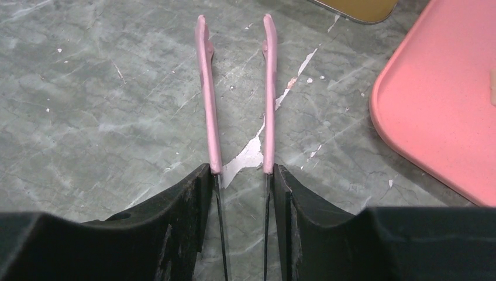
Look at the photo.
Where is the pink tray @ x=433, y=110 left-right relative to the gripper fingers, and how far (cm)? 12.2 centimetres to the right or so.
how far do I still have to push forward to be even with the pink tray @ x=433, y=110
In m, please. 0.037 metres forward.
